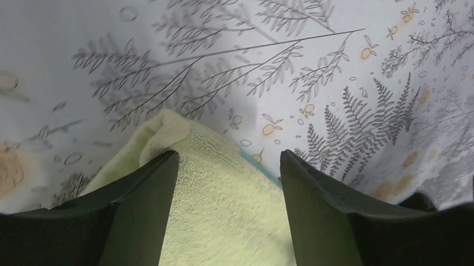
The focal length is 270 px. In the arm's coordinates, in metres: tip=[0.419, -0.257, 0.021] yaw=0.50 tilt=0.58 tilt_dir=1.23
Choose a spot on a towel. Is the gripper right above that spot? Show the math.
Towel: at (227, 230)
Going straight down, the gripper lands at: (221, 146)
Offset right in the picture ≈ 0.002 m
Offset up in the picture ≈ -0.072 m
Picture right, in the arm's axes = (cos(yaw), sin(yaw)) = (cos(0.50), sin(0.50)) = (0.878, 0.479)
Picture up, in the arm's axes = (-sin(yaw), cos(yaw)) = (-0.479, 0.878)
Move = offset right × picture right + offset up × picture up = 0.002 × (0.878, 0.479) + (-0.072) × (-0.479, 0.878) = (0.036, -0.062) m
New position = tip + move = (0.419, -0.257) + (0.036, -0.062) = (0.455, -0.319) m
Length of the move = √(0.036² + (-0.062)²) = 0.072 m
Lined up (within 0.02 m)? 0.072 ≥ 0.02, so no
